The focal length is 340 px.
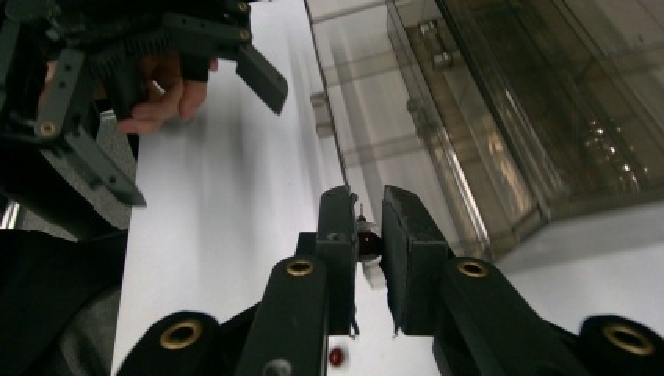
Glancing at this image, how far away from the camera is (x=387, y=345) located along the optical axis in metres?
0.21

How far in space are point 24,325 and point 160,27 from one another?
28.5cm

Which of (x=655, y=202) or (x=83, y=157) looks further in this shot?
(x=83, y=157)

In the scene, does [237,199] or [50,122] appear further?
[237,199]

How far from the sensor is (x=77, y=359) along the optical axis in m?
0.29

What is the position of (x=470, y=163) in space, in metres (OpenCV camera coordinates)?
(0.077, -0.013, 0.188)

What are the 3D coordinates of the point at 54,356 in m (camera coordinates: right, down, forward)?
(-0.238, 0.145, 0.290)

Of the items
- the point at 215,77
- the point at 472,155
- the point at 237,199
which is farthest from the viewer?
the point at 215,77

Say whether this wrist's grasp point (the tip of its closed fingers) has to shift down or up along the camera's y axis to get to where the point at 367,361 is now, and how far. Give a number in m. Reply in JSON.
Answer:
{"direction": "down", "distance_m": 0.097}

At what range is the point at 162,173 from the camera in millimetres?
281

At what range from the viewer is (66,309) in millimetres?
303

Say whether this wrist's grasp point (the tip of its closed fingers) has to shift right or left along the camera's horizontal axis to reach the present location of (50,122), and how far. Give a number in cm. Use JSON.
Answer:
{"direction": "left", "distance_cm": 13.4}

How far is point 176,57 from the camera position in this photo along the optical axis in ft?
0.77

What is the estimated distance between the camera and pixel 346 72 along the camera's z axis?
0.30 m

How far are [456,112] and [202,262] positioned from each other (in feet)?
0.64

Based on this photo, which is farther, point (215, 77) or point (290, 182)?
point (215, 77)

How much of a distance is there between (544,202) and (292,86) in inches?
9.09

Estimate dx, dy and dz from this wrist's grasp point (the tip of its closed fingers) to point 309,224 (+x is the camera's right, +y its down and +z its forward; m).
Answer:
(-0.025, 0.020, 0.134)

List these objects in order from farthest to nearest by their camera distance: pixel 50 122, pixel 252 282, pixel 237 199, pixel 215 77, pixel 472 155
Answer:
pixel 215 77, pixel 237 199, pixel 252 282, pixel 472 155, pixel 50 122

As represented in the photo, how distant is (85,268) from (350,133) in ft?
0.96

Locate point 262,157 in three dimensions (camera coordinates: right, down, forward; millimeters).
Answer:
(-56, -25, 277)

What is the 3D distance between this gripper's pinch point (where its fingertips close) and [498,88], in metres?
0.09

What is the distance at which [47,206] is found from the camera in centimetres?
43.4

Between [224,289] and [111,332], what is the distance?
0.494 ft

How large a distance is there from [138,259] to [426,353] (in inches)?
8.23

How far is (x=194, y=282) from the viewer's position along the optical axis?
0.776ft

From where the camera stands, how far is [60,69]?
0.16 metres
